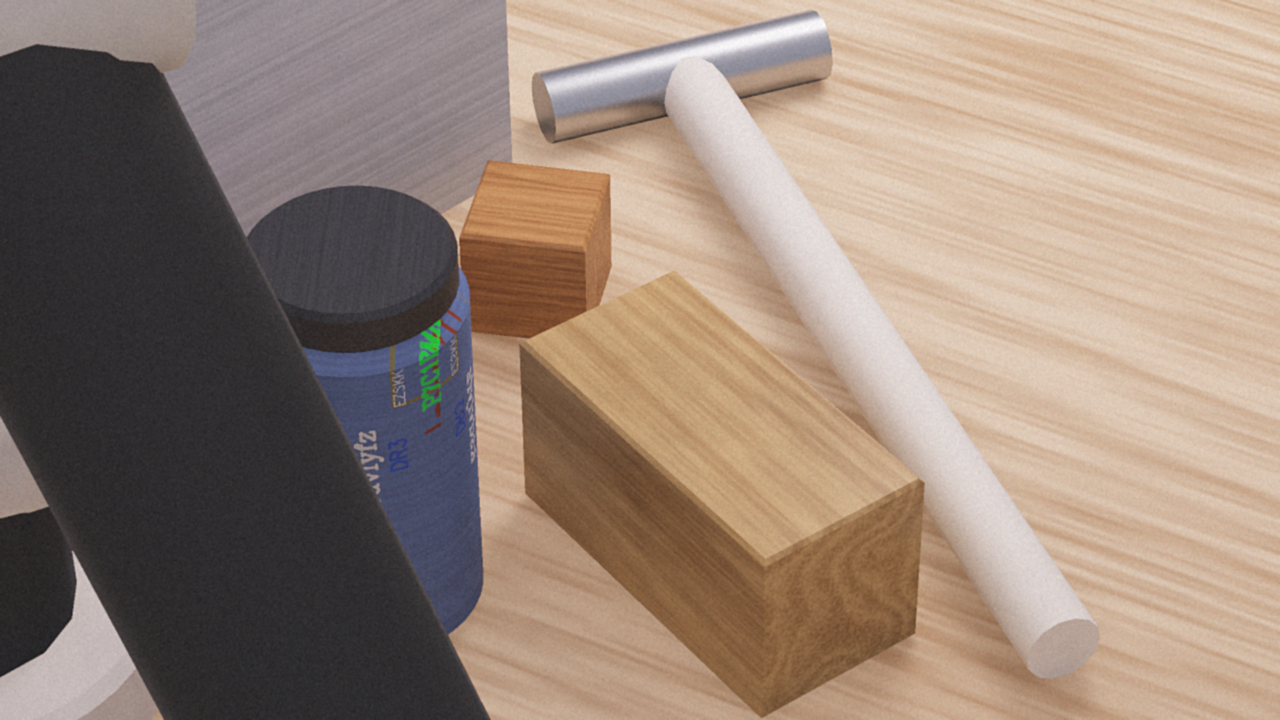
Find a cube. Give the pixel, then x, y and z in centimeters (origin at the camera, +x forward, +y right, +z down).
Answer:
(535, 247), at (118.6, -3.5, -3.8)

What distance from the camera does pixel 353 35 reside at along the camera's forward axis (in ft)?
3.900

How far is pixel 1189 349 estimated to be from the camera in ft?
3.965

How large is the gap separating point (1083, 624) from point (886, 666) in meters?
0.063

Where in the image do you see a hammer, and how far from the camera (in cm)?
[829,296], 119.4 cm

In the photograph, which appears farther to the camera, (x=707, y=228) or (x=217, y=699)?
(x=707, y=228)

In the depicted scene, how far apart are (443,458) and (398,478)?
0.016 meters

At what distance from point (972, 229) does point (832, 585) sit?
0.778 ft

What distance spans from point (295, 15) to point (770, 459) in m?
0.232

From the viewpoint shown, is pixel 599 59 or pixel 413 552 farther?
pixel 599 59

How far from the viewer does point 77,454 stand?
2.672 feet

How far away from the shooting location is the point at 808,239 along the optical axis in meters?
1.215

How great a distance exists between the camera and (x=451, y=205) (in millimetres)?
1270

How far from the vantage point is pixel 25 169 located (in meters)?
0.789

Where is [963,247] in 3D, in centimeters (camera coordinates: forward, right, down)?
(125.2, 11.5, -4.0)

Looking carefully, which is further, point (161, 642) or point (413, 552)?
point (413, 552)

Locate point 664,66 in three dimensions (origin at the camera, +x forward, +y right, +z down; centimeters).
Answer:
(129.4, 0.9, -10.8)

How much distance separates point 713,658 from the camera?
1087 mm

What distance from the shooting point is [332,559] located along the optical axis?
83.1cm
